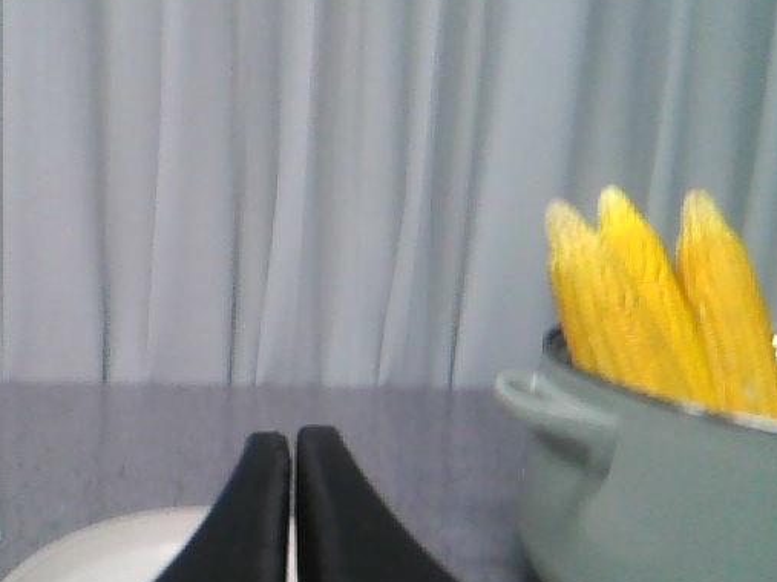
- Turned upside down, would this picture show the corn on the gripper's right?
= no
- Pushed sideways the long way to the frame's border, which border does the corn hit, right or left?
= left
